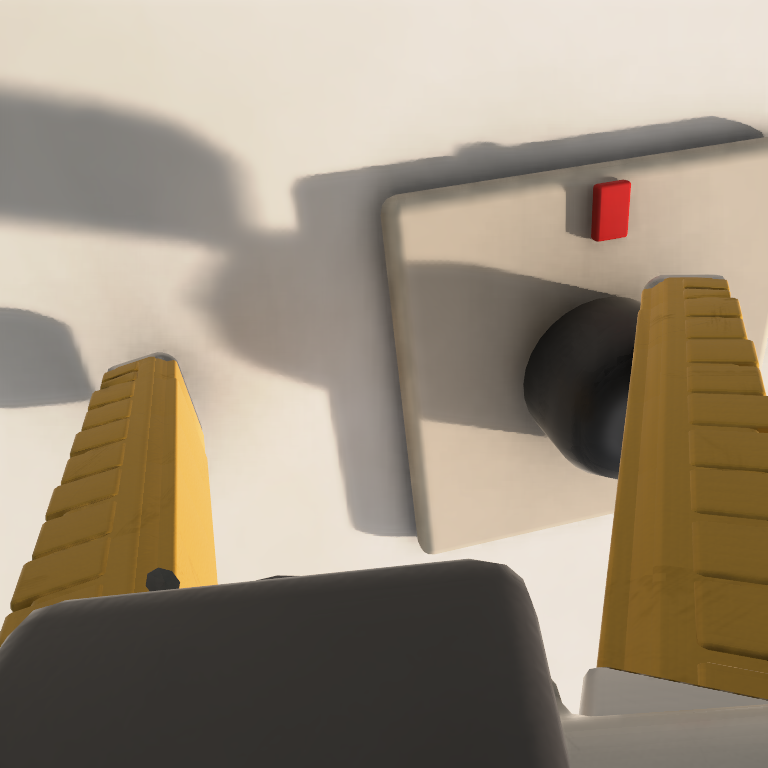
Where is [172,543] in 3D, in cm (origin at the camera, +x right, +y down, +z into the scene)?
(-3.3, 2.5, 9.6)

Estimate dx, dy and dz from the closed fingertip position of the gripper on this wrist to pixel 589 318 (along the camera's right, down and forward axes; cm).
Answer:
(5.5, -1.3, 1.3)

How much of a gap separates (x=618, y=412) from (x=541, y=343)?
0.03 metres

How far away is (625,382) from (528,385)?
34mm

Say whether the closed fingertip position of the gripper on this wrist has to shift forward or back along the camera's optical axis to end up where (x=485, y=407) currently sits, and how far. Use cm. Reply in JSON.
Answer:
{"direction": "forward", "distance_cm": 3.0}

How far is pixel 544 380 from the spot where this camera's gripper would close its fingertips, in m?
0.04

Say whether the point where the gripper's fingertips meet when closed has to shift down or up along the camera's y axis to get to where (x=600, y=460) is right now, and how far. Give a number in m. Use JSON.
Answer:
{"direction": "down", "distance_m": 0.028}

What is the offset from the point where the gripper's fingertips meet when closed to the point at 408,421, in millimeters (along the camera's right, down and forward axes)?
(2, 18, 30)

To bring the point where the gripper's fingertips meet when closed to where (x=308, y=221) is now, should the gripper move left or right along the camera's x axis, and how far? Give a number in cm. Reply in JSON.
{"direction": "left", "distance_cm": 2.8}

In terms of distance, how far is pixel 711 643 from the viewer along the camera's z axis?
0.202ft

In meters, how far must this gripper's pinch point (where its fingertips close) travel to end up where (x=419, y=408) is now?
0.03

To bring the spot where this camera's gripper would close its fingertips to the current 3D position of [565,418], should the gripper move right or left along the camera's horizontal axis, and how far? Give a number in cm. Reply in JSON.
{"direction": "right", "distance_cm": 4.6}

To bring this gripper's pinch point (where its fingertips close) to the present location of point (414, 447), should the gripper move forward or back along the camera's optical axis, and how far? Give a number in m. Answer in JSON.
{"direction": "forward", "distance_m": 0.034}

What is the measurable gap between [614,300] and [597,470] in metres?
0.05

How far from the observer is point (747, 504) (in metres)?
0.08

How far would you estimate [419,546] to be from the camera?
236 millimetres

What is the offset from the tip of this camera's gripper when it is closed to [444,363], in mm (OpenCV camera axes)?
(13, 0, 20)

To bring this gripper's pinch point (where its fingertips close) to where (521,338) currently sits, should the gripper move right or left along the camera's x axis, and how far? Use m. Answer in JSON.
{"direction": "right", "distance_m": 0.037}

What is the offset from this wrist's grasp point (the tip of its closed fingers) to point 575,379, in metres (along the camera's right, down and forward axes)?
(0.048, 0.005, 0.003)

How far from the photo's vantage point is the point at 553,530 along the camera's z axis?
24.7 cm
